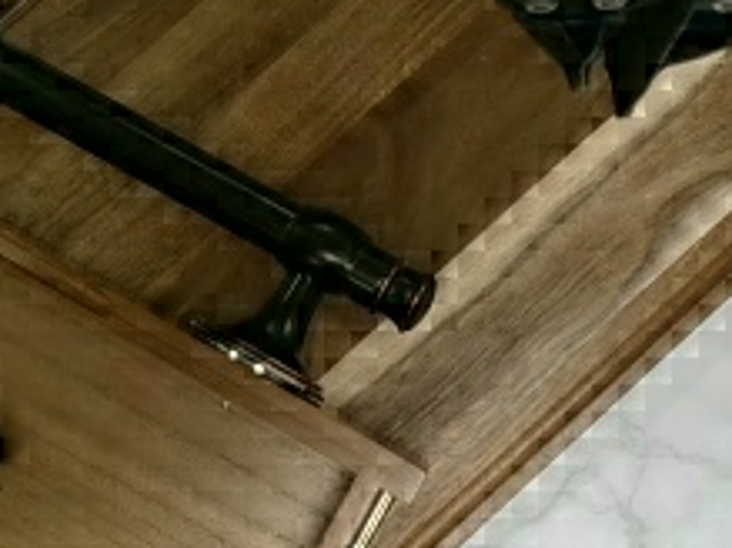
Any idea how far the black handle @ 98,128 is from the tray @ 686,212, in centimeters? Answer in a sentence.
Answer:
It's about 24.2cm.
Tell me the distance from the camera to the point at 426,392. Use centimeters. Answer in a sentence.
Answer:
That's 43.1cm.
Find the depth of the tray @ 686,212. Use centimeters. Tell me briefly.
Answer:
43.6cm from the camera.
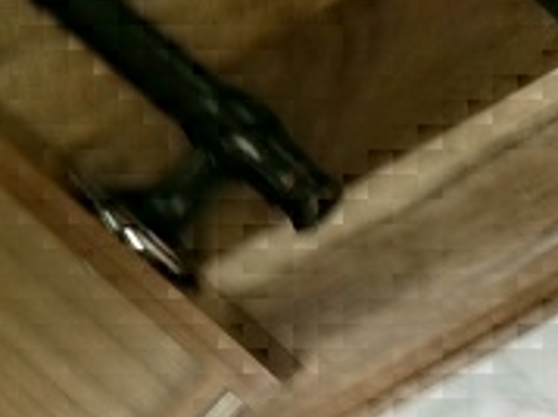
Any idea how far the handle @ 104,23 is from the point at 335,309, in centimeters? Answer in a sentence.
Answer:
It's about 14.1cm.
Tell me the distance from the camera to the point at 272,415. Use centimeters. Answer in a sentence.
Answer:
That's 38.8cm.
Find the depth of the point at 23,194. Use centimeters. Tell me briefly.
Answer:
30.7cm from the camera.
